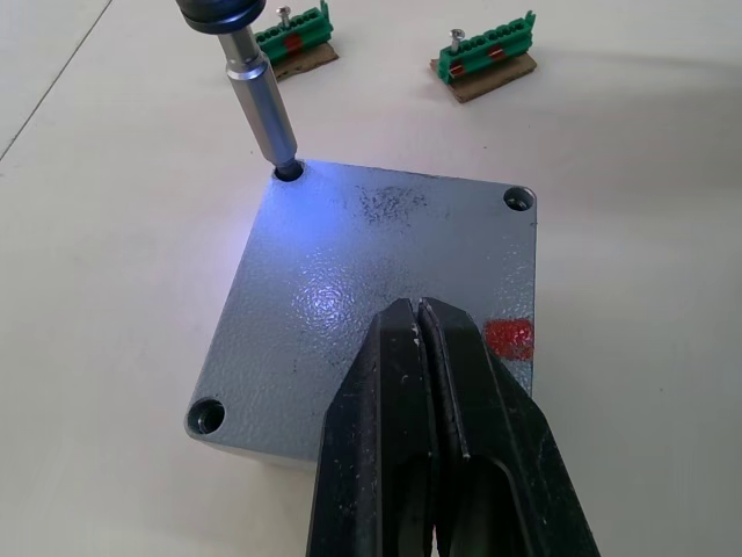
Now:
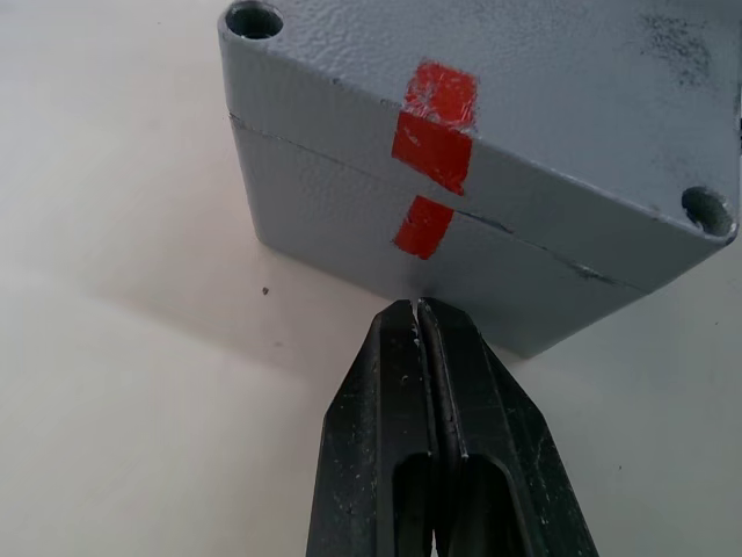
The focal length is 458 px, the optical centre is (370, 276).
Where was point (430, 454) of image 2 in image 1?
on the gripper
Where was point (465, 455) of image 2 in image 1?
on the gripper
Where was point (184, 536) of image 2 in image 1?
out of view
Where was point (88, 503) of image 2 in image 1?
out of view
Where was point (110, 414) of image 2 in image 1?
out of view
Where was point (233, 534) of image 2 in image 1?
out of view
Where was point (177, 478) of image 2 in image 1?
out of view
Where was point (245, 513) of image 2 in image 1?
out of view
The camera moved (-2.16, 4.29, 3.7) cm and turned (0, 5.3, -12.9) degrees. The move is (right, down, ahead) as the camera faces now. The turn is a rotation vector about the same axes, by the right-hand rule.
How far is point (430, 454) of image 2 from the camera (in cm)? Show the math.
Same point in image 1: it moves with the camera, so can't triangulate
Estimated depth ~ 5.8 cm
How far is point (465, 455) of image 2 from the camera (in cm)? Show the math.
Same point in image 1: it moves with the camera, so can't triangulate
Estimated depth ~ 5.7 cm
